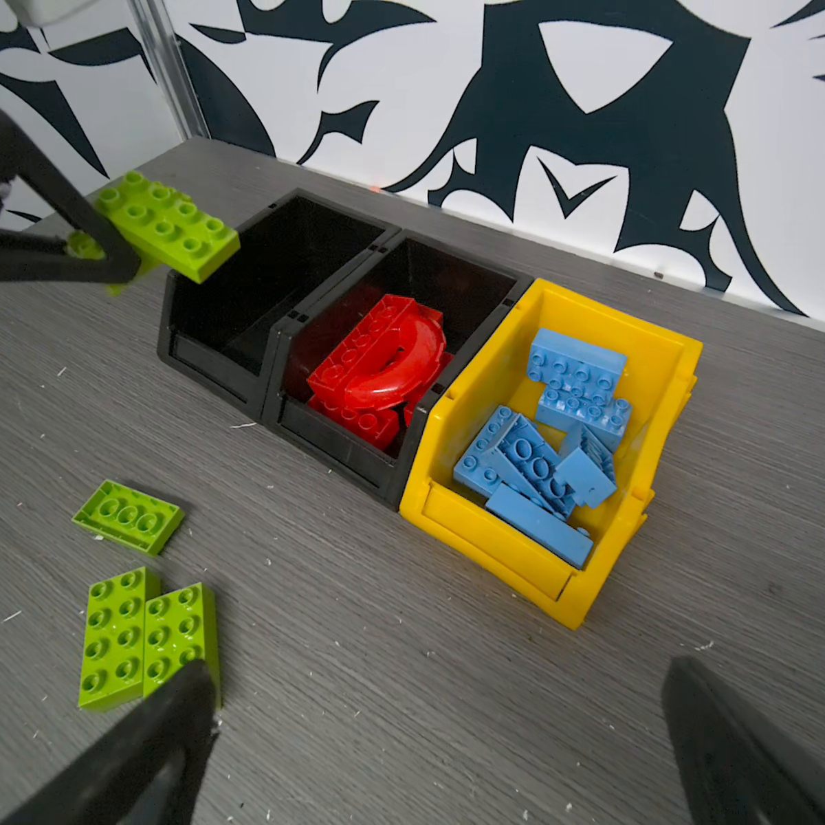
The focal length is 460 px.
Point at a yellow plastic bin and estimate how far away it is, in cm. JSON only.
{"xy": [544, 582], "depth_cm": 25.4}
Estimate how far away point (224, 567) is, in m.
0.300
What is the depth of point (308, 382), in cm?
33.8
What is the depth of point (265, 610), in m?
0.283
